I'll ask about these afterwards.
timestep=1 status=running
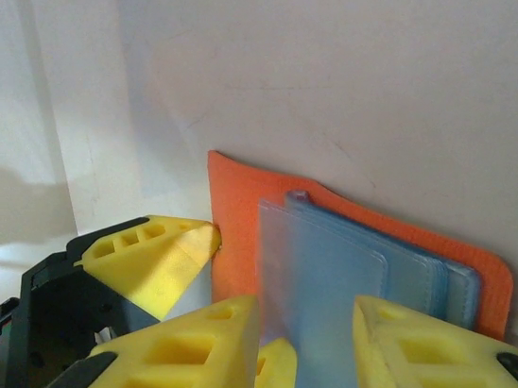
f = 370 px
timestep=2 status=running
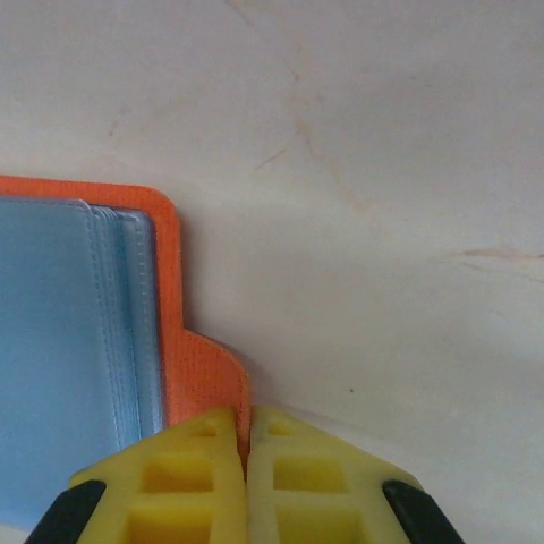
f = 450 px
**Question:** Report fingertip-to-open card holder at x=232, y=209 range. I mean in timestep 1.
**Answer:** approx. 0.091 meters

